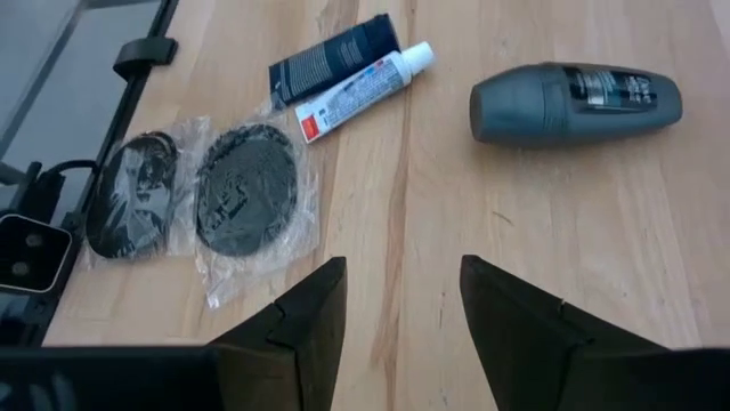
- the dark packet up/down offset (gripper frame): up by 7 cm
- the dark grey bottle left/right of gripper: right
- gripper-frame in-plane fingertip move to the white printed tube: left by 1 cm, up by 4 cm
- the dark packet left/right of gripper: left
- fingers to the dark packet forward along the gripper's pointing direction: 18 cm
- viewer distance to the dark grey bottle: 19 cm
